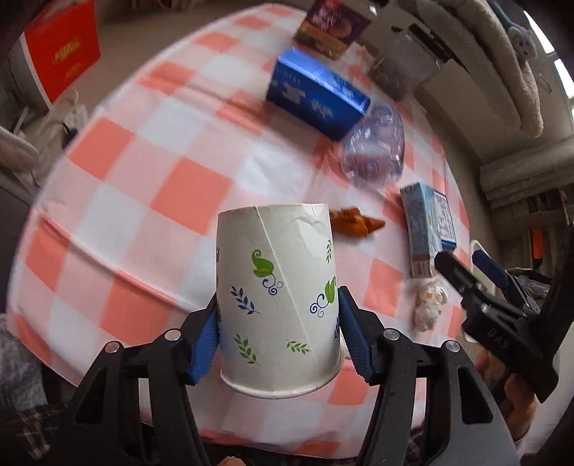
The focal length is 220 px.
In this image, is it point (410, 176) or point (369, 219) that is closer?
point (369, 219)

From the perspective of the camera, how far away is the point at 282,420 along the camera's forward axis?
159mm

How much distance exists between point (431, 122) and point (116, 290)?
1.461 meters

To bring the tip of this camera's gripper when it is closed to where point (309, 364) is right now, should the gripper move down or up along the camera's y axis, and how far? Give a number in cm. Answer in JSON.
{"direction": "down", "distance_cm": 2.0}

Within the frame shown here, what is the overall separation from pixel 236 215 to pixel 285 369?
0.227ft

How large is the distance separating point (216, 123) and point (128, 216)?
0.123m

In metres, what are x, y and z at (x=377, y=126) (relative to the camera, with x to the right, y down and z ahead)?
(0.102, -0.119, 0.200)

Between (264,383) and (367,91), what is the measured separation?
1.341 ft

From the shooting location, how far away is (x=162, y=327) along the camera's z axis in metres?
0.146

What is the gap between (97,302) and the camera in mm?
128

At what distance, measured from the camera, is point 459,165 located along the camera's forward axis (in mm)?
975

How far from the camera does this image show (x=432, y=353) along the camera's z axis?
6.6cm

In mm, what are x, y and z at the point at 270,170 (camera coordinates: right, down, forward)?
(-11, -65, 205)

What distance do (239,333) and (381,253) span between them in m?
0.201

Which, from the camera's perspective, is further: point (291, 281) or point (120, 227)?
point (120, 227)

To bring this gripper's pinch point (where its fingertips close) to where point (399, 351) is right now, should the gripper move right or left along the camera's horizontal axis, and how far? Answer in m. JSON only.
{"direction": "right", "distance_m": 0.043}

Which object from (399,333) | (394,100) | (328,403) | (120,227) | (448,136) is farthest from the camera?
(448,136)

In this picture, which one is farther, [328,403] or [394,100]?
[394,100]

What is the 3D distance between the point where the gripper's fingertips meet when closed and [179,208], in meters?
0.111

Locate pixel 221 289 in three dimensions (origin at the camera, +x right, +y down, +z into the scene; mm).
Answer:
(-28, 24, 96)

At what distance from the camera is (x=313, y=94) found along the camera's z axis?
0.194 meters

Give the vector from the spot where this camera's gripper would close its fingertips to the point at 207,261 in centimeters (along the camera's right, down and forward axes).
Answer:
(-6.0, -1.5, 4.0)

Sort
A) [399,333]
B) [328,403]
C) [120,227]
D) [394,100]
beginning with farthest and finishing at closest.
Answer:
1. [394,100]
2. [328,403]
3. [120,227]
4. [399,333]

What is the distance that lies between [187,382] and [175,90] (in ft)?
0.860

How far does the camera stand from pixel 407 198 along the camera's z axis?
0.810 ft

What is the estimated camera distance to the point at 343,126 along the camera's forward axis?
21.4 cm

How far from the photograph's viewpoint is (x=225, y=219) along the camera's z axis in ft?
0.311
